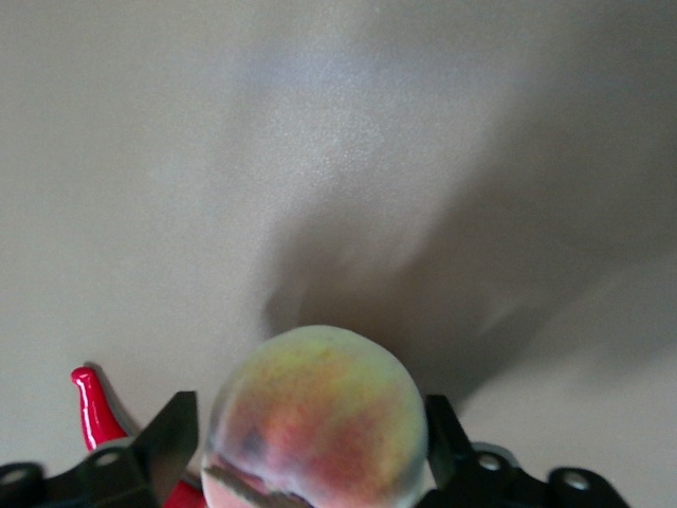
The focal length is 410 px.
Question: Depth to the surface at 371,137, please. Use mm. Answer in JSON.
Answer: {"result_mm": 136}

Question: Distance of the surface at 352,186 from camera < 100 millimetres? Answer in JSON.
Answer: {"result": false}

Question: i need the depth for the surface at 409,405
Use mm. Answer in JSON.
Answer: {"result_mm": 129}

